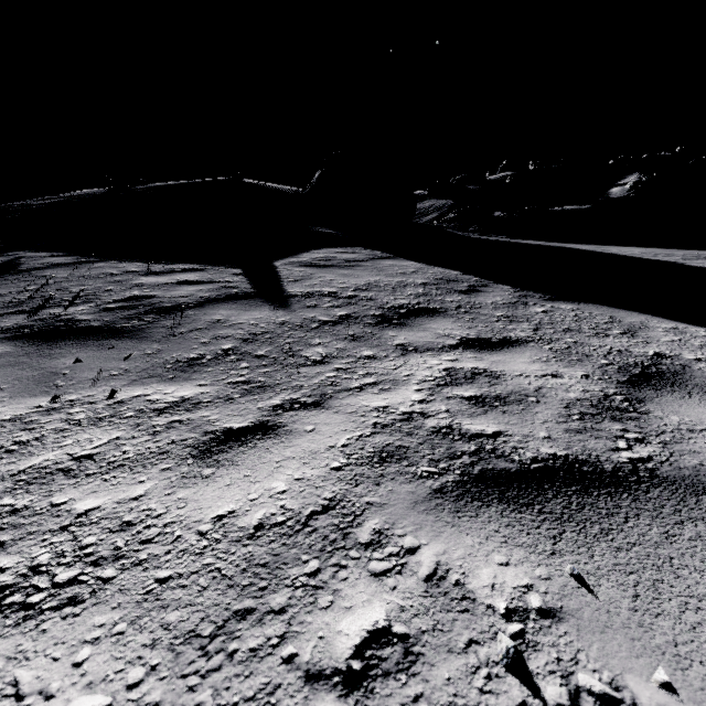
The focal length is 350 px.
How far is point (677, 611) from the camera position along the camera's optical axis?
884 millimetres

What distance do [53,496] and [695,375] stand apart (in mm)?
3738

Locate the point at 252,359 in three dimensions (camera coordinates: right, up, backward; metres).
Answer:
(-0.83, -0.05, -2.89)

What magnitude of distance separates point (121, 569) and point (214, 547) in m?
0.24

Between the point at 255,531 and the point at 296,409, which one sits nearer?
the point at 255,531

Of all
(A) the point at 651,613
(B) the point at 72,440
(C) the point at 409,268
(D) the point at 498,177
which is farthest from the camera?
(D) the point at 498,177

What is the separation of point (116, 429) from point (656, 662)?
219 centimetres

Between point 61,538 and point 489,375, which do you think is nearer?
point 61,538

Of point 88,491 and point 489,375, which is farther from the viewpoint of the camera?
point 489,375

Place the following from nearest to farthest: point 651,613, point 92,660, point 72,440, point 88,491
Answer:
point 92,660 → point 651,613 → point 88,491 → point 72,440

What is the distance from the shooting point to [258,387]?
7.70 ft

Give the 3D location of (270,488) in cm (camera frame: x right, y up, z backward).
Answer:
(-30, -50, -129)

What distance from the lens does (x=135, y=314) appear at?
12.6 feet

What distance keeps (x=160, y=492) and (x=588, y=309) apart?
4614 millimetres

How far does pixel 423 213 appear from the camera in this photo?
6291 cm

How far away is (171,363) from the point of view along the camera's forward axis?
9.27ft

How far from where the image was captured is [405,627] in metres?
0.83

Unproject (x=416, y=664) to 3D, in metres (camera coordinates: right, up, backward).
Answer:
(0.14, -0.67, -0.76)

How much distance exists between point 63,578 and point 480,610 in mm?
1103

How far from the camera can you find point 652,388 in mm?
2285

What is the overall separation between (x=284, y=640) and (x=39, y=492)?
1.17m

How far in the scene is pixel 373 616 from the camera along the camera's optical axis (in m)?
0.85

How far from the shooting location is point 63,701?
69cm
